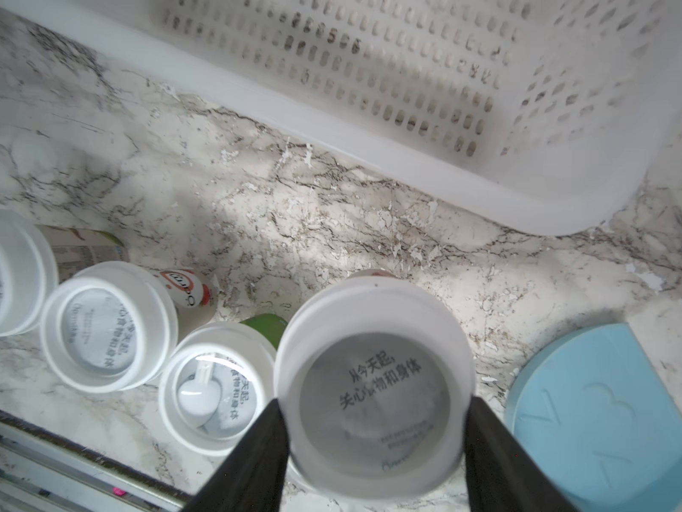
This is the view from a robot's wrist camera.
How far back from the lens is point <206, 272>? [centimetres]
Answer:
Roughly 24.9cm.
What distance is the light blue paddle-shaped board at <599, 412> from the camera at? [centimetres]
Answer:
Roughly 20.7cm.
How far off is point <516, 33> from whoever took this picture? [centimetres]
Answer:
Roughly 19.4cm.
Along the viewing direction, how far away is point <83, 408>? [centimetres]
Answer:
Roughly 27.9cm.
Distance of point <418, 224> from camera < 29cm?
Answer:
Yes.
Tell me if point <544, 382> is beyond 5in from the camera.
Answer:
Yes.
